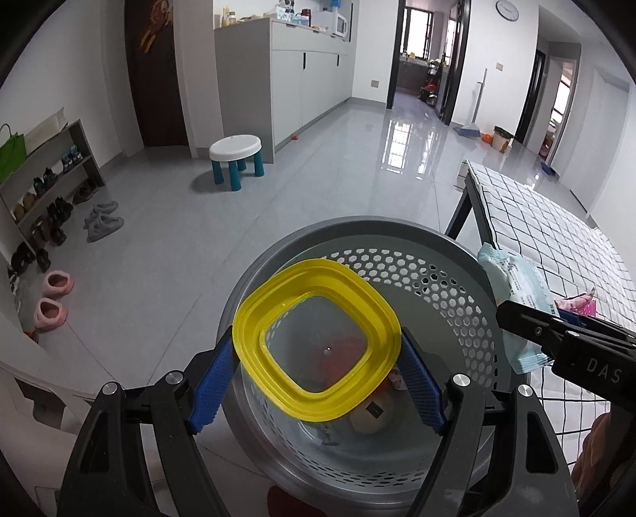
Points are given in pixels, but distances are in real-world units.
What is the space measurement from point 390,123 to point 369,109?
1.632ft

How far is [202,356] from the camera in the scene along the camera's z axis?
0.084 m

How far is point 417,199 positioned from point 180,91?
60.62 inches

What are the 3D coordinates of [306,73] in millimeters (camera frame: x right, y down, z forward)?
(-79, -1261, 1227)

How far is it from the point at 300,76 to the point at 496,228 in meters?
1.497

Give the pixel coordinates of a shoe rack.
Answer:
(43, 187)

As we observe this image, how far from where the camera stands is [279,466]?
102 mm

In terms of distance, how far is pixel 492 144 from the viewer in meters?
2.091

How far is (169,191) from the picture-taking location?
1111mm

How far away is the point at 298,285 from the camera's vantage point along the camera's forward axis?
0.126 metres

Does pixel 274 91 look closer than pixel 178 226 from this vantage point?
No

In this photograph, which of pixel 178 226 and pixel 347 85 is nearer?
pixel 178 226

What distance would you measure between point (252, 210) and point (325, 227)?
0.844 meters

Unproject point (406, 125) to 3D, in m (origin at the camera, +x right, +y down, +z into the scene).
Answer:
(0.905, -1.433, 2.076)

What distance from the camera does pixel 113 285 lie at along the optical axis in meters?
0.709

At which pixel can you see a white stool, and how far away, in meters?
[237, 157], 0.969 meters

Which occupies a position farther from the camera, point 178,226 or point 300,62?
point 300,62

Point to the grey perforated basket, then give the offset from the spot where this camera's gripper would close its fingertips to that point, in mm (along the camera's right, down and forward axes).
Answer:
(437, 271), offset (136, -29, 124)

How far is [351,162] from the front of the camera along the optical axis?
135.7cm

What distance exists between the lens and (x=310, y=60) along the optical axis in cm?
119.4

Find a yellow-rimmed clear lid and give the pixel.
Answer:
[274, 382]
